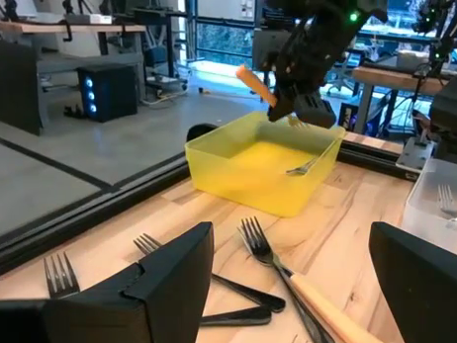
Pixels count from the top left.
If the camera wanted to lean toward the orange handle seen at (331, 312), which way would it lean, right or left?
Right.

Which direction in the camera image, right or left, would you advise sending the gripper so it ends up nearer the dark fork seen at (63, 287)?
Left.

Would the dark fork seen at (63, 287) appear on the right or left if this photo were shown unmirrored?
Left.

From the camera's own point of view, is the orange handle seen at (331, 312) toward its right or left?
Right.

